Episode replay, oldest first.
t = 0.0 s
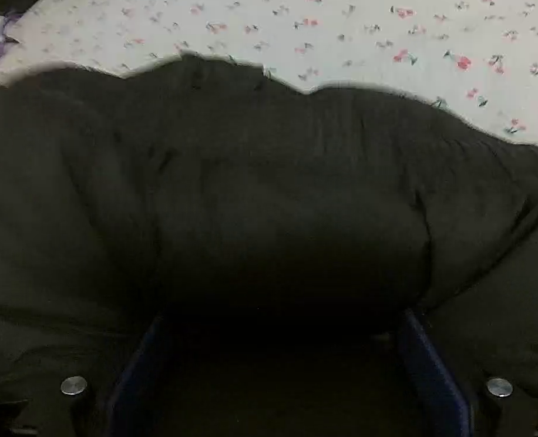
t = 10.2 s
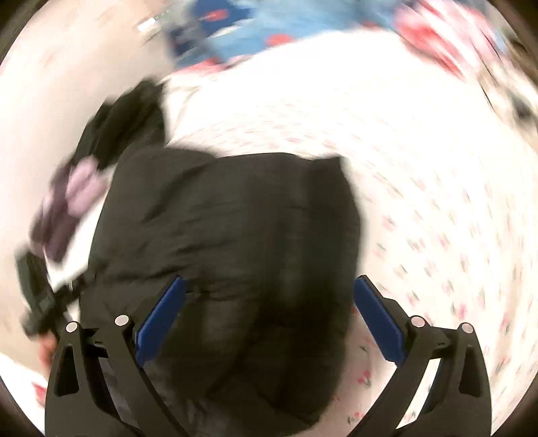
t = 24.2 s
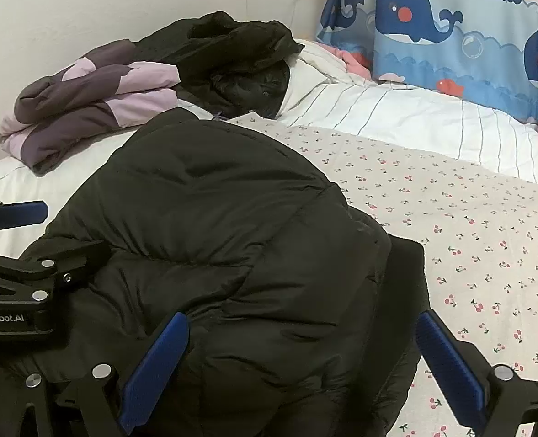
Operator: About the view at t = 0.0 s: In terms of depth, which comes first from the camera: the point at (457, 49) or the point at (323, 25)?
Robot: The point at (457, 49), I think.
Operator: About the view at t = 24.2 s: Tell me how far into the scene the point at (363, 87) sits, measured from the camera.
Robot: Depth: 709 millimeters.
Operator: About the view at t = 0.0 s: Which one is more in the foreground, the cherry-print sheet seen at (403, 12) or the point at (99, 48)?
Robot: That would be the cherry-print sheet seen at (403, 12).
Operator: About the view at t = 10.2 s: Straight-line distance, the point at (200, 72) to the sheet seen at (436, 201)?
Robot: About 897 millimeters.
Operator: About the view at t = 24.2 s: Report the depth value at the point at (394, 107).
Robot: Depth: 622 millimeters.
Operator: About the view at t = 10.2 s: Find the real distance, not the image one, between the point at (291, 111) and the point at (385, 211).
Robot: 295 millimeters or so.
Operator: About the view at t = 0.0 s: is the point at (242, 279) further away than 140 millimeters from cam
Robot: No
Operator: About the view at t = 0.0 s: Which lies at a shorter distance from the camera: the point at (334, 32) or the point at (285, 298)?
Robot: Should be the point at (285, 298).
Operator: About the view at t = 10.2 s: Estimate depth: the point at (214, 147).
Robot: Looks like 438 millimeters.
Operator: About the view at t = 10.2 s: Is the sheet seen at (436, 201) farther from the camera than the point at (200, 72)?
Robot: No
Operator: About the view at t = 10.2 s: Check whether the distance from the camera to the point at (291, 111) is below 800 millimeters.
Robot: Yes
